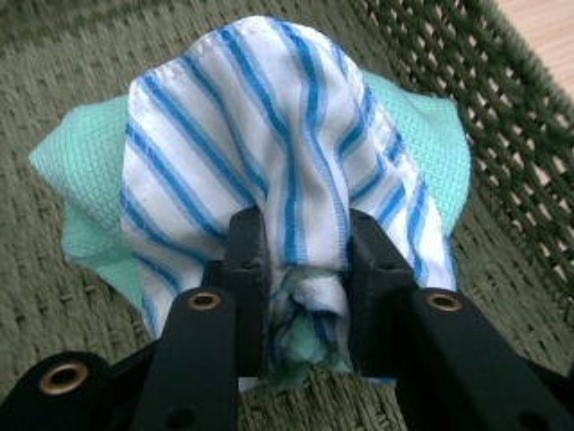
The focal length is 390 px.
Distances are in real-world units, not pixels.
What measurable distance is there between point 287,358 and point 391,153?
0.059m

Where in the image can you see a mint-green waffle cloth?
(86, 169)

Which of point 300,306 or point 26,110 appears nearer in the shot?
point 300,306

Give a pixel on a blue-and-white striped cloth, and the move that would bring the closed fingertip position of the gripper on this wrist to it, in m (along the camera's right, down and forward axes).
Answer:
(262, 169), offset (-0.009, -0.019, -0.019)

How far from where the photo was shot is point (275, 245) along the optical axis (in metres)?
0.091

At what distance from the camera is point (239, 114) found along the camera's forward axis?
9.2 cm

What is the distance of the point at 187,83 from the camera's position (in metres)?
0.097

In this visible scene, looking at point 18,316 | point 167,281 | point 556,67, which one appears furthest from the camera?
point 556,67

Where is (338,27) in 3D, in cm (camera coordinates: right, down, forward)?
(3.1, -11.6, 24.1)

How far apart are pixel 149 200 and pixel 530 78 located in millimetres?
154

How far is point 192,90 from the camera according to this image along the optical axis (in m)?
0.097

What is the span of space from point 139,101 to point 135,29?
0.166 meters

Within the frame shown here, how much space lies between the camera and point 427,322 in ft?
0.217

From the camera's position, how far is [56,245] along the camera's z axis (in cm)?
18.3

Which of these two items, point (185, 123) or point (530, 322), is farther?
point (530, 322)

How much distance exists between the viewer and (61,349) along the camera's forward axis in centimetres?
16.7

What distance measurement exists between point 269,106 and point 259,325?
49 millimetres

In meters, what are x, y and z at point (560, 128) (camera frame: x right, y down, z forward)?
(0.106, -0.034, 0.156)

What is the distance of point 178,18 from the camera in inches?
9.29
